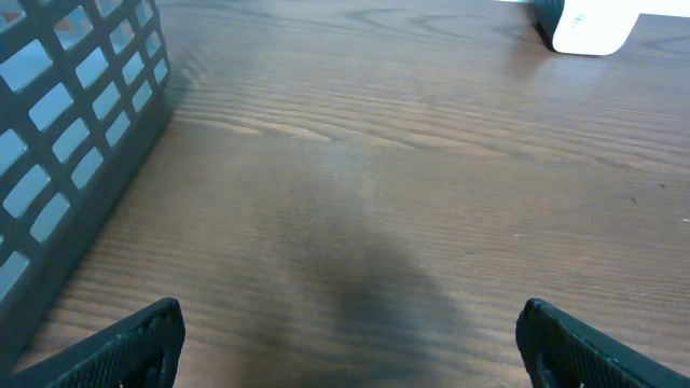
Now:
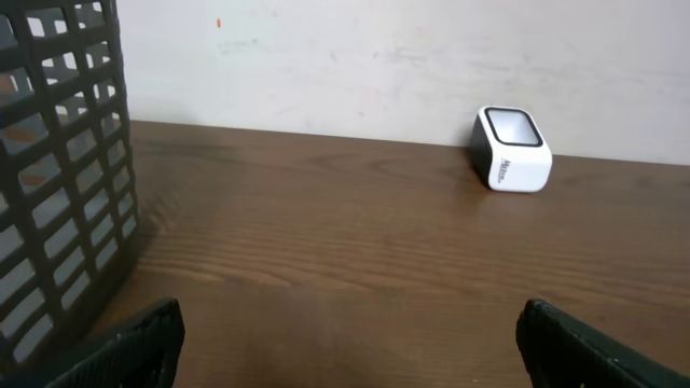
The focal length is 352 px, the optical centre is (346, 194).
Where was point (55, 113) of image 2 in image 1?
out of view
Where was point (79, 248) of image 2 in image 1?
[113, 83]
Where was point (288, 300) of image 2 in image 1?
[328, 153]
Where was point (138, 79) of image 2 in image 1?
out of view
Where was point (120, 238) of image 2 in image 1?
[153, 82]
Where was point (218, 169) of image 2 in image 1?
[247, 23]
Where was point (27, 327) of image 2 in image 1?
[79, 155]
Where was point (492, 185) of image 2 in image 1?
[555, 47]
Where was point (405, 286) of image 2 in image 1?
[450, 145]
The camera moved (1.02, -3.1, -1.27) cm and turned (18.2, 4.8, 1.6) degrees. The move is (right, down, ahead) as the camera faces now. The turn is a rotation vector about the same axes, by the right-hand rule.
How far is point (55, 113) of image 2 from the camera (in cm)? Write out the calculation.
Match in image 1: out of view, so can't triangulate
Depth by eye ≈ 18.4 cm
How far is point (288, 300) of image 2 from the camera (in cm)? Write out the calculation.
Match in image 1: (328, 153)
Lens distortion: small
Corrected for the turn = (328, 153) rotated by (-18.2, -4.8, -1.6) degrees = (298, 267)
Parallax in y = 267 − 300 = -33 px
Pixels from centre = 267 − 194 = 73 px
Depth = (focal length × move down − pixels from centre × move ahead) / parallax = (352 × (-3.1) − 73 × (-1.27)) / (-33) = (-1091.2 − (-92.71)) / (-33) = -998.49 / (-33) = 30.3 cm
